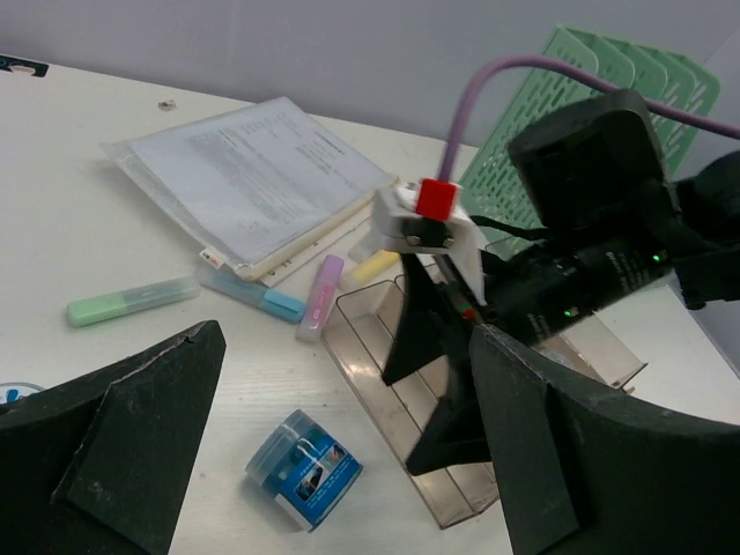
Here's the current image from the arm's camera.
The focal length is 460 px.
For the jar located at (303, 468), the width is 0.070 meters.
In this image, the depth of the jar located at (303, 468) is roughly 0.334 meters.
